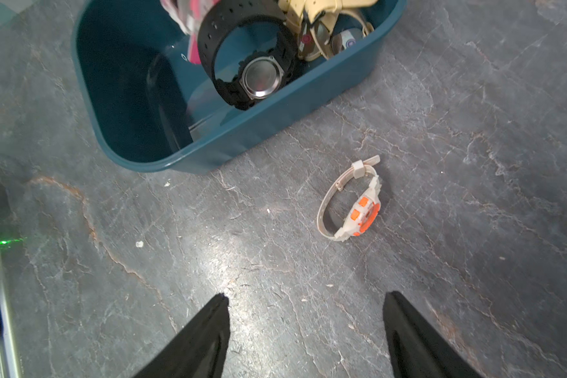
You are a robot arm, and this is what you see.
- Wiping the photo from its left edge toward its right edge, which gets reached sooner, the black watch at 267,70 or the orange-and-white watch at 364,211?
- the black watch
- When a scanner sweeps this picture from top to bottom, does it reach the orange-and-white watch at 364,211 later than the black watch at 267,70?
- yes
